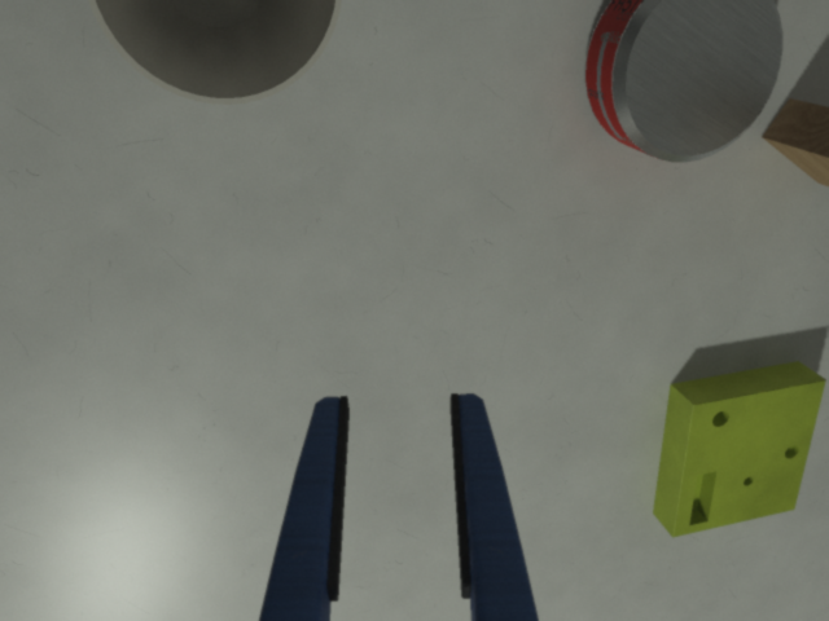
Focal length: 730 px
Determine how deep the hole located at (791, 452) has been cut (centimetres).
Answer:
0.5
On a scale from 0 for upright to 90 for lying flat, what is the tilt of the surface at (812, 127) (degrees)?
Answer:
0
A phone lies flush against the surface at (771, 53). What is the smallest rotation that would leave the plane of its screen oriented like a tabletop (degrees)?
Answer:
0
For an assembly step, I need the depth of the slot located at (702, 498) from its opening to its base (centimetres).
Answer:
1.2
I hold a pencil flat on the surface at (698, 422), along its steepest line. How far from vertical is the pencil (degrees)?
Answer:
89
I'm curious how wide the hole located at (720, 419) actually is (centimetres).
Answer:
1.1
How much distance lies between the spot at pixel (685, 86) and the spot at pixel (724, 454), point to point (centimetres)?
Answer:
23.3
